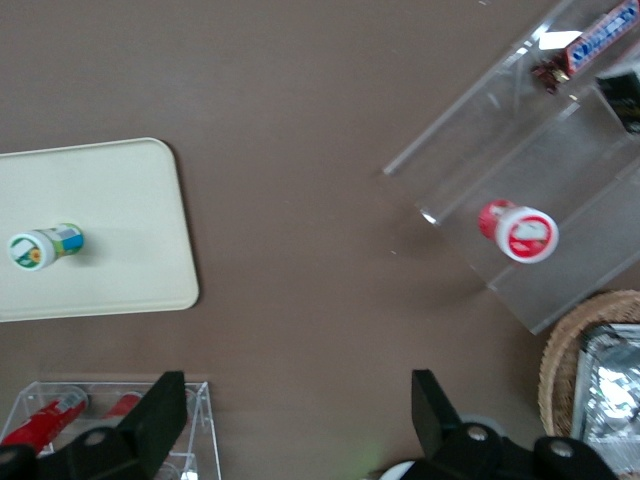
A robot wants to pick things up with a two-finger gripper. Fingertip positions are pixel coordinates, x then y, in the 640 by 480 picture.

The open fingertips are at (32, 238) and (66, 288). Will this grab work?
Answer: No

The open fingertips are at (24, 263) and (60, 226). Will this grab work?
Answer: Yes

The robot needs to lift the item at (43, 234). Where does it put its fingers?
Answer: [[31, 222], [55, 270]]

